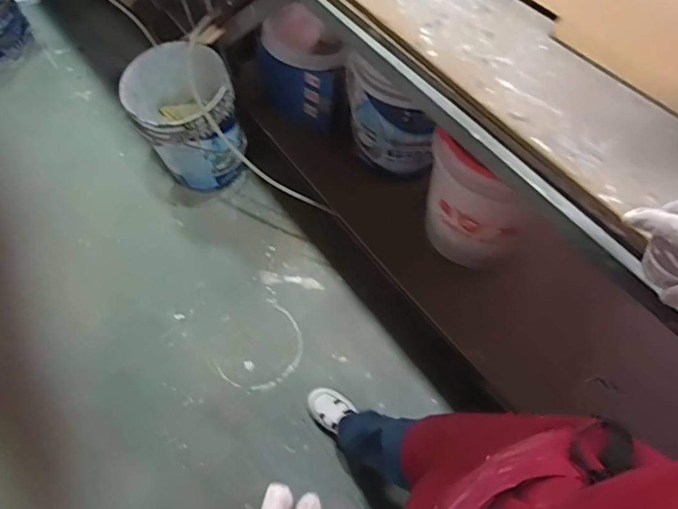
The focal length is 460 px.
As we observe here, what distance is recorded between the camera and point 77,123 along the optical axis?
1566 millimetres

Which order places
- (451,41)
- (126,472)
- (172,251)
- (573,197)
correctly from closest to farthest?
(573,197)
(451,41)
(126,472)
(172,251)

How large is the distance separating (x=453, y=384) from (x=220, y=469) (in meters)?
0.654

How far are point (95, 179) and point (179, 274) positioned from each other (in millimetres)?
486

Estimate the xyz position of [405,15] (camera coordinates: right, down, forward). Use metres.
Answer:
(0.097, -0.355, 0.691)

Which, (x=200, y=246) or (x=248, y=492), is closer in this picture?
(x=248, y=492)

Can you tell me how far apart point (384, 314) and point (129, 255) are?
817mm

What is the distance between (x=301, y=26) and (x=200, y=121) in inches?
14.15

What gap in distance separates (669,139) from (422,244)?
66.4 cm

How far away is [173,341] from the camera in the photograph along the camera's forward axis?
1.300 m

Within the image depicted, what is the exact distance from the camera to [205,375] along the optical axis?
4.174 feet

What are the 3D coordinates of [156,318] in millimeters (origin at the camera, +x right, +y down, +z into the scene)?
(-550, 191, 1326)

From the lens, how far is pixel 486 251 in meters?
1.044

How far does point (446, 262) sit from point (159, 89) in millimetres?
968

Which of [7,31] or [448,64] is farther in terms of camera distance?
[7,31]

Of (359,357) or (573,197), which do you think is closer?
(573,197)

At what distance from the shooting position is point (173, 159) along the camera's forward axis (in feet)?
4.327

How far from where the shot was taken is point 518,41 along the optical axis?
66.3 centimetres

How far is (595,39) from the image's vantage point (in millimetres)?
664

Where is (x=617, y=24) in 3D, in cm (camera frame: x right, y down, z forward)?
(39.2, -32.6, 68.3)

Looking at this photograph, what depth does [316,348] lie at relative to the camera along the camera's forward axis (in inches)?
51.47

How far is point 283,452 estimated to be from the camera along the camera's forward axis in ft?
3.928

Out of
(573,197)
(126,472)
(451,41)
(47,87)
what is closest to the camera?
(573,197)
